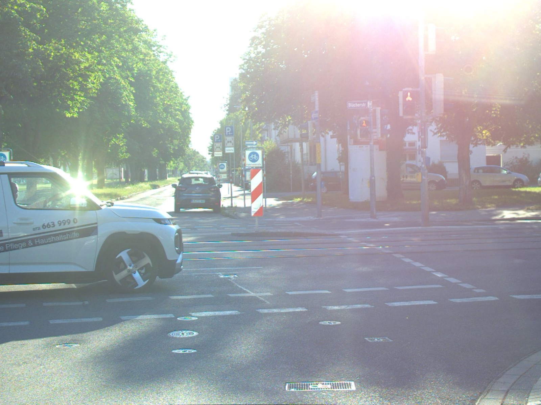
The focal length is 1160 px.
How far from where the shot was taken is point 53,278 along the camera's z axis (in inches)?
528

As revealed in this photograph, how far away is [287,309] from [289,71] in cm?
3435

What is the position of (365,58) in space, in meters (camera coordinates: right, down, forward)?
(3.05, -4.60, 37.14)

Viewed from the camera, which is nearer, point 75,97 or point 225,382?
point 225,382

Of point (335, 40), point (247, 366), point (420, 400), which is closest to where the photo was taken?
point (420, 400)

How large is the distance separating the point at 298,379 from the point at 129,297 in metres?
5.22

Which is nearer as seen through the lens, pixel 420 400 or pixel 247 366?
pixel 420 400

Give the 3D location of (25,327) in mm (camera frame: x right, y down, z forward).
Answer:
(-2398, 1216, 11316)

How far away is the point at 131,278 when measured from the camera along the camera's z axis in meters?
13.5

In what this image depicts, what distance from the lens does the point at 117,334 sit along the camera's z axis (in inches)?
418

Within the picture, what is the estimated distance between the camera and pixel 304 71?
149 feet

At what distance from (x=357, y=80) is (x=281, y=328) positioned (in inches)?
1070

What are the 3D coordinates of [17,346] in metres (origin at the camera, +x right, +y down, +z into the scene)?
(-2.22, 1.26, 10.13)

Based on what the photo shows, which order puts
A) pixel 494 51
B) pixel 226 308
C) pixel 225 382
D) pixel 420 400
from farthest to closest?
pixel 494 51 > pixel 226 308 > pixel 225 382 > pixel 420 400

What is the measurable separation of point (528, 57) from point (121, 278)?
21.0 meters

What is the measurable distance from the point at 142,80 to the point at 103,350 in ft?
233

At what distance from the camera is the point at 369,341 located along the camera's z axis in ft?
33.5

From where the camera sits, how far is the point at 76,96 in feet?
180

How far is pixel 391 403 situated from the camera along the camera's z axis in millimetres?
7681

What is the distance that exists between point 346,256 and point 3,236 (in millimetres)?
6365

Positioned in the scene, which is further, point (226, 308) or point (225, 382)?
point (226, 308)

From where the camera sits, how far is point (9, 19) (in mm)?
37076

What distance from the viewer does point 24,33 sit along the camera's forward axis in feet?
125
